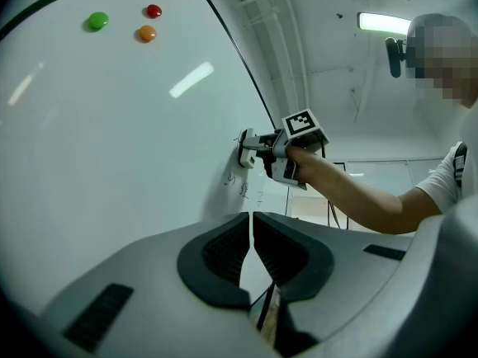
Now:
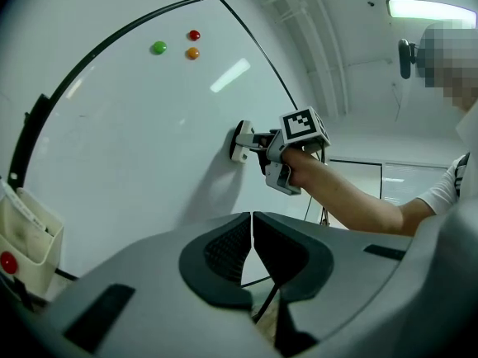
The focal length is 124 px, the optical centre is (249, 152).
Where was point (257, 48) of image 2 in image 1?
[232, 43]
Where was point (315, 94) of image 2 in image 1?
[278, 100]
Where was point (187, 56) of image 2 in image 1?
[138, 37]
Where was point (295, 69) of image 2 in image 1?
[261, 75]
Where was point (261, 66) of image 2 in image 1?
[234, 66]
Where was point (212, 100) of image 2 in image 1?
[171, 105]
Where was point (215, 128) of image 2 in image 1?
[177, 148]
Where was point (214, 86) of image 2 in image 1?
[174, 83]
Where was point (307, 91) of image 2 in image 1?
[271, 98]
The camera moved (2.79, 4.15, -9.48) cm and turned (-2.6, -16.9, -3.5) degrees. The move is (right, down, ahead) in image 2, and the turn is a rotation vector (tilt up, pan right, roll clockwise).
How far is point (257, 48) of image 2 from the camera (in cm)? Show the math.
Match in image 1: (232, 43)
Lens distortion: too large to triangulate
Depth ≈ 40.1 cm
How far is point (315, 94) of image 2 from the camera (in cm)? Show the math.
Match in image 1: (278, 100)
Lens distortion: too large to triangulate
Depth ≈ 211.4 cm
